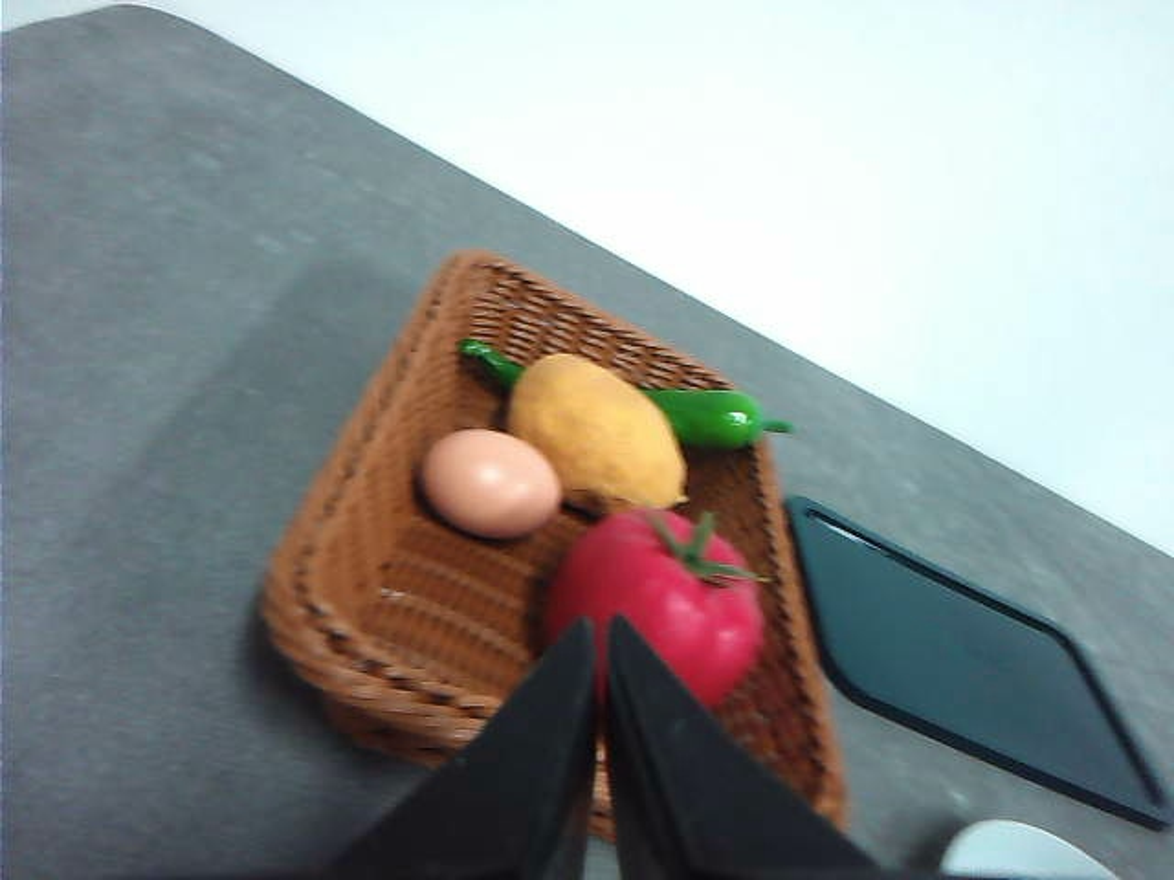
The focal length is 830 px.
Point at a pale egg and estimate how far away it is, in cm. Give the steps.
Location: (492, 484)
Opposite edges: (426, 453), (554, 517)
Size in the image = sqrt((554 - 426)^2 + (517 - 453)^2) = 143 px
Physical size: about 6.0 cm
Distance from the camera = focal length * physical size / size in the image = 830 * 6.0 / 143 = 34.8 cm
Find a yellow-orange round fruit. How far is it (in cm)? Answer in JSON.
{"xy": [597, 431], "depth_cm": 36.8}
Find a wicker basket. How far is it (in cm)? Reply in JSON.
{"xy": [351, 633], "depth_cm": 21.8}
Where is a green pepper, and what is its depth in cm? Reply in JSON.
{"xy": [707, 417], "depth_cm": 43.2}
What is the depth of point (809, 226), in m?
0.747
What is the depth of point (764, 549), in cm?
37.6
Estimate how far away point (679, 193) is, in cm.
72.5
